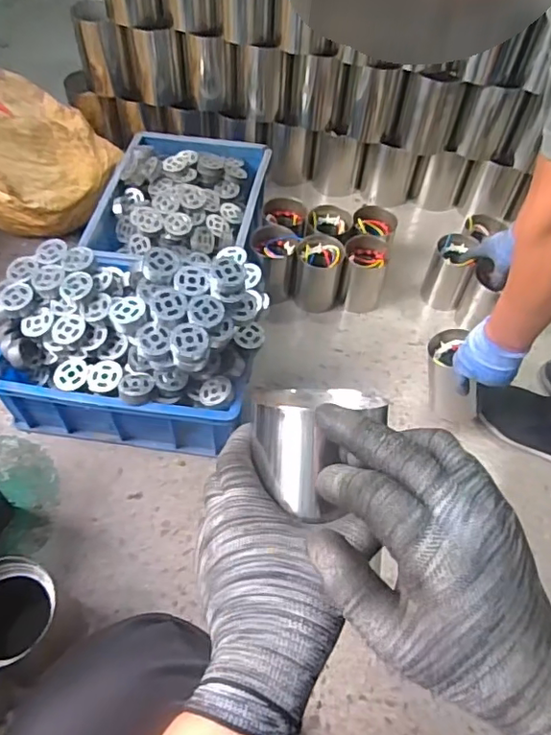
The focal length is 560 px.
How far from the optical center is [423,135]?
124.3 centimetres

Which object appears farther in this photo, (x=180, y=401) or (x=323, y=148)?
(x=323, y=148)

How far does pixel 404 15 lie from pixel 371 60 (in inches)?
3.95

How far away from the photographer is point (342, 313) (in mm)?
1191

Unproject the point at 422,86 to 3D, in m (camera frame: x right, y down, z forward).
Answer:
(0.305, -0.581, 1.165)

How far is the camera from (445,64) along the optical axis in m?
1.122

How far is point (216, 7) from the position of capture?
1.159 m

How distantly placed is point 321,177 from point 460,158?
334 mm

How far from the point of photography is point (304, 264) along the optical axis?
1099 mm

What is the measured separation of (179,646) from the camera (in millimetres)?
361

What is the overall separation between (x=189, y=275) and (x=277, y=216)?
0.422m

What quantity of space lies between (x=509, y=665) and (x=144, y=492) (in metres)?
0.756

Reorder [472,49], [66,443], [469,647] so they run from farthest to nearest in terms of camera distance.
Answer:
[472,49]
[66,443]
[469,647]

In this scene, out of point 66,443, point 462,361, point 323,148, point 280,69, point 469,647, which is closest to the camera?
point 469,647

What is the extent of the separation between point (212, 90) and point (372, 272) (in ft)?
1.917

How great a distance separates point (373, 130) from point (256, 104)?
0.276 meters

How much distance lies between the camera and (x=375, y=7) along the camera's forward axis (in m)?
1.082

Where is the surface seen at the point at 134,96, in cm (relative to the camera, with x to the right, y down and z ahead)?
(-33.3, -64.2, 133.4)

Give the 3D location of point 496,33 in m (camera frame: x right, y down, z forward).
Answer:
(0.411, -0.621, 1.046)

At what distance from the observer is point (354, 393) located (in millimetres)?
395

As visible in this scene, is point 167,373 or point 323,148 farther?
point 323,148

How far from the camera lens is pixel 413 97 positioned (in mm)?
1191

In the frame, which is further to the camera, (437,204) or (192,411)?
(437,204)
